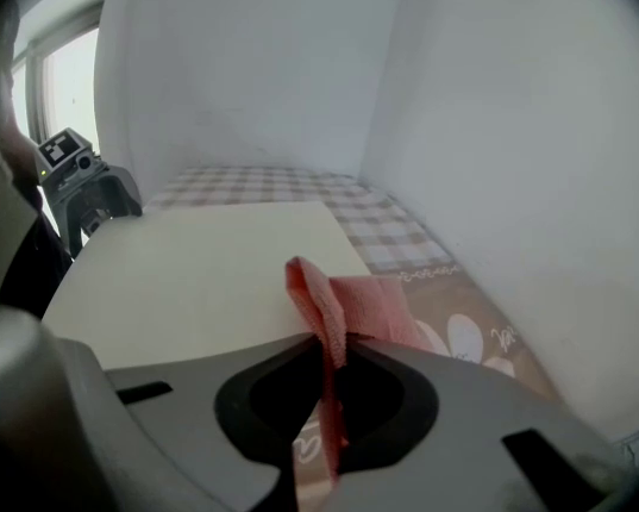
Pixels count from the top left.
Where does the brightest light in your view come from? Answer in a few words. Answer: The window at upper left
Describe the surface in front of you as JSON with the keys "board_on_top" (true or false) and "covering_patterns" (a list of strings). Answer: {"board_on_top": true, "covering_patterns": ["checks", "flowers"]}
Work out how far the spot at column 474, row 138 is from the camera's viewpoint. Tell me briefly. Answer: Around 0.249 metres.
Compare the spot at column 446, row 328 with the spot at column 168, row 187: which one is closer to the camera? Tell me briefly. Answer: Going with the spot at column 446, row 328.
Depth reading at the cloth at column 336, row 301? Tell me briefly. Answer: Maybe 0.104 metres.
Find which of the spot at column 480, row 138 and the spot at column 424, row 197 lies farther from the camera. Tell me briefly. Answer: Looks like the spot at column 424, row 197.
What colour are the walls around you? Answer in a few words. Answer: Plain white
